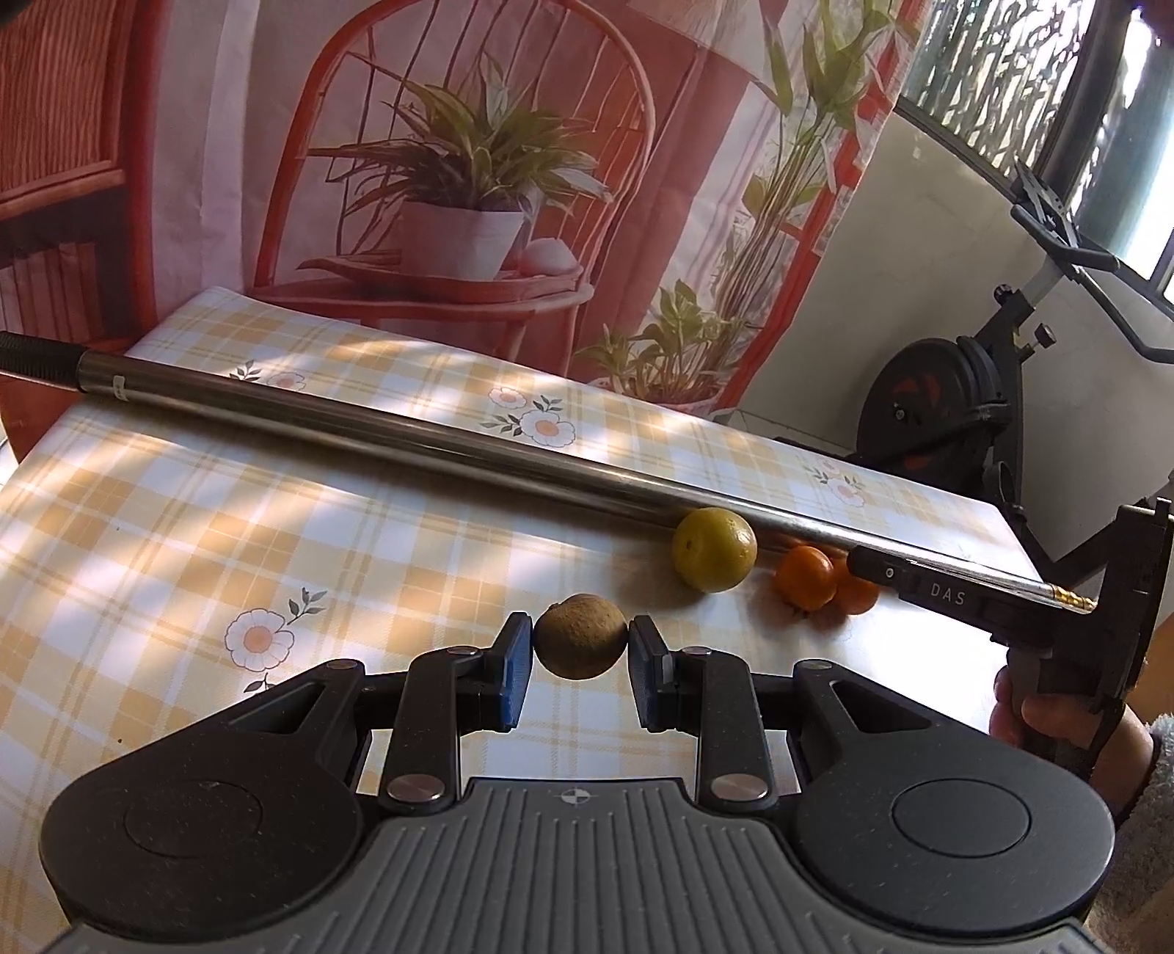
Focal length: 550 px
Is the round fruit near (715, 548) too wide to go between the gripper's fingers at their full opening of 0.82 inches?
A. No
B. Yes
B. Yes

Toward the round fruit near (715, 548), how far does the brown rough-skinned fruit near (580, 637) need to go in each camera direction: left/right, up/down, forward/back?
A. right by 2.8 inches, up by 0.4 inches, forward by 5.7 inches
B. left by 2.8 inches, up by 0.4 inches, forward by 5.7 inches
A. right by 2.8 inches, up by 0.4 inches, forward by 5.7 inches

